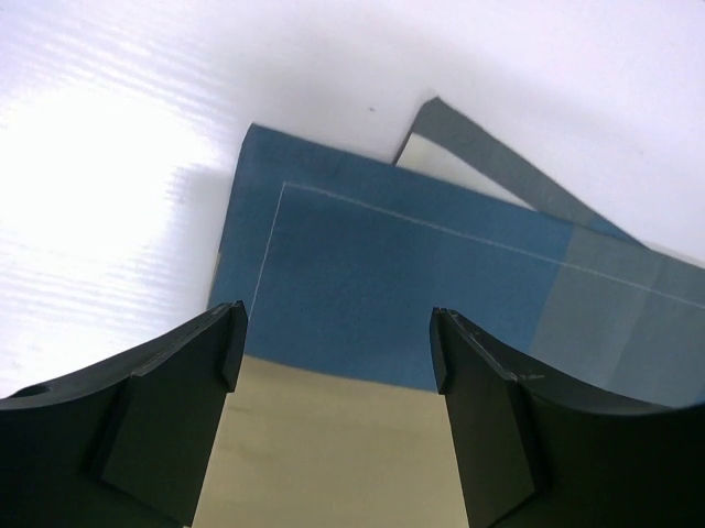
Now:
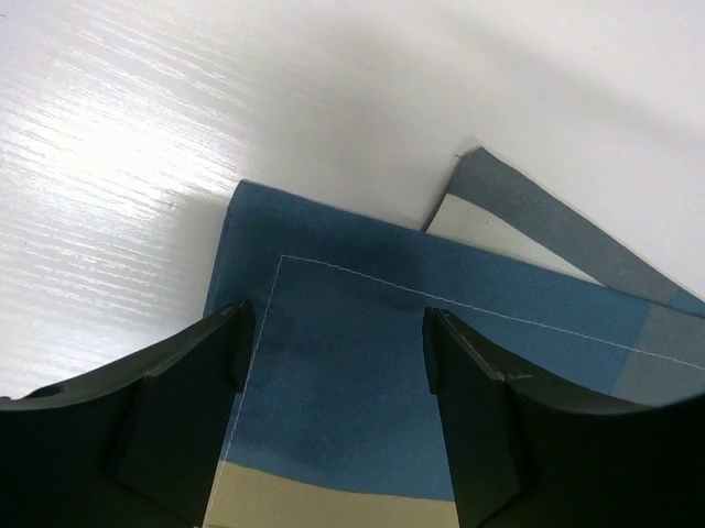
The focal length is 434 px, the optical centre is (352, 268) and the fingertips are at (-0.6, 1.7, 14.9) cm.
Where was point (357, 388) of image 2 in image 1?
[344, 291]
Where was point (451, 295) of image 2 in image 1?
[416, 215]
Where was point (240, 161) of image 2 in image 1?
[238, 129]
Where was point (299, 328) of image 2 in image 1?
[298, 242]
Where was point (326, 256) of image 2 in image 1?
[318, 183]
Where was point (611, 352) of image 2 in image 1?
[545, 266]
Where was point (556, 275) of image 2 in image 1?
[500, 202]
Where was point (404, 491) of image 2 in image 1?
[385, 377]
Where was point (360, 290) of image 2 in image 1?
[344, 212]
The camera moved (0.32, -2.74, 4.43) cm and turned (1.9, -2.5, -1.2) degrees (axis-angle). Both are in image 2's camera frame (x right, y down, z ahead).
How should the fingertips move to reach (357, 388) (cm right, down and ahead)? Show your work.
Match in image 1: (344, 291)
Lens distortion: small
Corrected for the turn = (344, 291) rotated by (-1.9, 2.5, 1.2) degrees = (362, 305)
Shift in y = 305 - 388 = -83 px
Pixels from centre = 305 - 268 = 37 px
Depth = (focal length * move down - pixels from centre * move ahead) / shift = (434 * (-2.74) - 37 * 4.43) / (-83) = (-1189.16 - 163.91) / (-83) = -1353.07 / (-83) = 16.3 cm
Right of the camera = (x - centre x) * depth / focal length = (357 - 352) * 16.3 / 434 = 0.2 cm
Down from the camera = (y - centre y) * depth / focal length = (388 - 268) * 16.3 / 434 = 4.5 cm
Offset = (right, down, depth) - fingertips = (0.2, 4.5, 16.3) - (-0.6, 1.7, 14.9) = (0.8, 2.8, 1.4) cm
If I closed now, would that point be between the fingertips? no
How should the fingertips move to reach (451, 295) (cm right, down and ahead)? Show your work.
Match in image 1: (416, 215)
Lens distortion: small
Corrected for the turn = (416, 215) rotated by (-1.9, 2.5, 1.2) degrees = (436, 231)
Shift in y = 231 - 295 = -64 px
Pixels from centre = 231 - 268 = -37 px
Depth = (focal length * move down - pixels from centre * move ahead) / shift = (434 * (-2.74) - (-37) * 4.43) / (-64) = (-1189.16 - (-163.91)) / (-64) = -1025.25 / (-64) = 16.0 cm
Right of the camera = (x - centre x) * depth / focal length = (451 - 352) * 16.0 / 434 = 3.6 cm
Down from the camera = (y - centre y) * depth / focal length = (295 - 268) * 16.0 / 434 = 1.0 cm
Offset = (right, down, depth) - fingertips = (3.6, 1.0, 16.0) - (-0.6, 1.7, 14.9) = (4.2, -0.7, 1.1) cm
If I closed now, would that point be between the fingertips? maybe
